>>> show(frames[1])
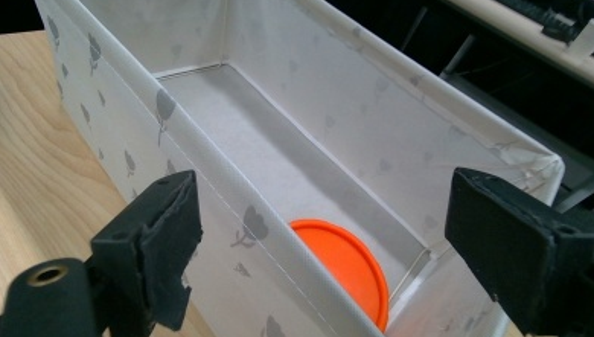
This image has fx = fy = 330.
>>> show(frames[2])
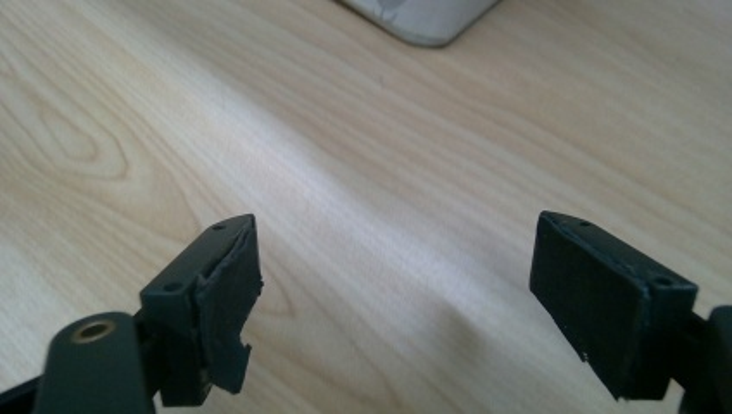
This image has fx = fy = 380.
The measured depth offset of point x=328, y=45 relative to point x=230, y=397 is 0.071 m.
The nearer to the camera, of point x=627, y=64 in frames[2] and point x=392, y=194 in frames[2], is point x=392, y=194 in frames[2].
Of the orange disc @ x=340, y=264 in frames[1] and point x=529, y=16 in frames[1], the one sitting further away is point x=529, y=16 in frames[1].
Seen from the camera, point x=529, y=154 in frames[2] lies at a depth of 0.157 m.
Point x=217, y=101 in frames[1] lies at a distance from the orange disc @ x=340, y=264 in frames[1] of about 0.302 m.
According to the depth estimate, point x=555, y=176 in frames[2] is 0.153 m from the camera.
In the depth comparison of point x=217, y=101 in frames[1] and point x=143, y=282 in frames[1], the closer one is point x=143, y=282 in frames[1].
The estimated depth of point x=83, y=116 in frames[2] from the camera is 0.139 m.
